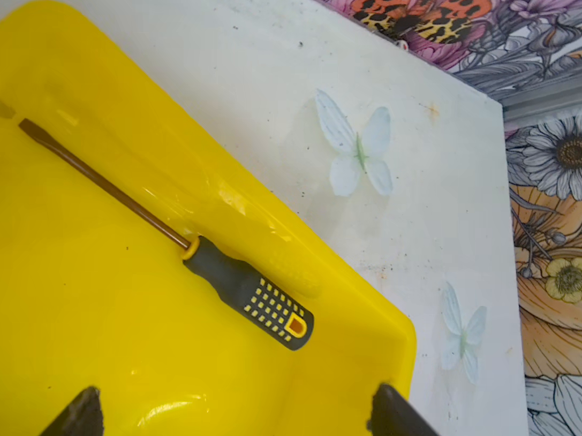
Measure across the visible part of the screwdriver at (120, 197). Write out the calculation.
True size ≈ 18.4 cm
Edge pixels: (19, 123), (309, 336)
Apparent size = √((309 - 19)² + (336 - 123)²) = 360 px
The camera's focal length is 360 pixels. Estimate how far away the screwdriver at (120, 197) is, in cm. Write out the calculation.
Distance from the camera = focal length · true size / apparent size = 360 · 18.4 / 360 = 18.4 cm
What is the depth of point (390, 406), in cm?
8.7
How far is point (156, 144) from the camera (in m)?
0.144
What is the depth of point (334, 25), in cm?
31.3
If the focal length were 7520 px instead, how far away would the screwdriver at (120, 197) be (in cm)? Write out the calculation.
Distance from the camera = focal length · true size / apparent size = 7520 · 18.4 / 360 = 384.4 cm
